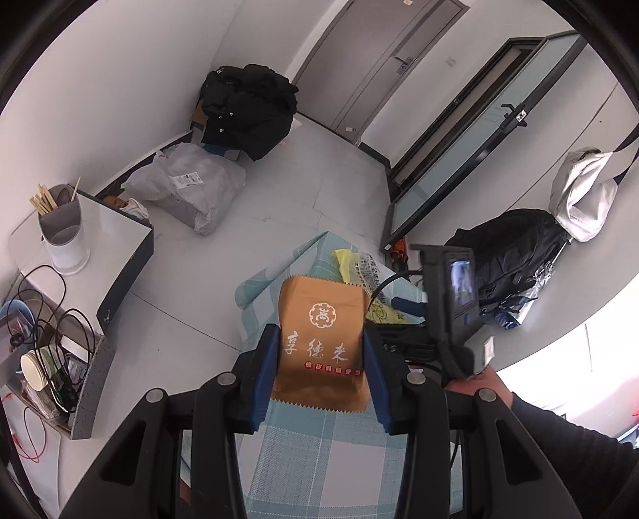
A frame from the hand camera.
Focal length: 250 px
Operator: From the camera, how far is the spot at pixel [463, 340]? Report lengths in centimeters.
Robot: 18.7 centimeters
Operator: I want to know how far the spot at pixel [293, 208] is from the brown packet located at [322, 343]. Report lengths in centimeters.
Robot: 104.2 centimeters
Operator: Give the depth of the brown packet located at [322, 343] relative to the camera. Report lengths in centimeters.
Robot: 10.6 centimeters
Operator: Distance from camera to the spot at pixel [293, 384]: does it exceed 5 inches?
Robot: no
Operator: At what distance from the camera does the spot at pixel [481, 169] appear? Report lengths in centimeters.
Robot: 88.9 centimeters
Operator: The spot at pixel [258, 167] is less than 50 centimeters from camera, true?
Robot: no
